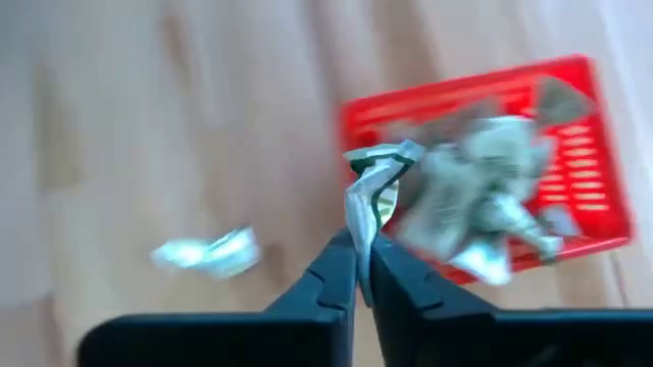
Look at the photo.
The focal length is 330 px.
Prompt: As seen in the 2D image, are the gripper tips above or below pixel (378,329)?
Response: above

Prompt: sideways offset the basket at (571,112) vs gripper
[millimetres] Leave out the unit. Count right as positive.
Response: 137

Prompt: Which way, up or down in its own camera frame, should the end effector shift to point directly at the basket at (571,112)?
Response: up

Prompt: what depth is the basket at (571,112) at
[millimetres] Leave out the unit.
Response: 202

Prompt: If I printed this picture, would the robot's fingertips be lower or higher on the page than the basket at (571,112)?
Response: lower

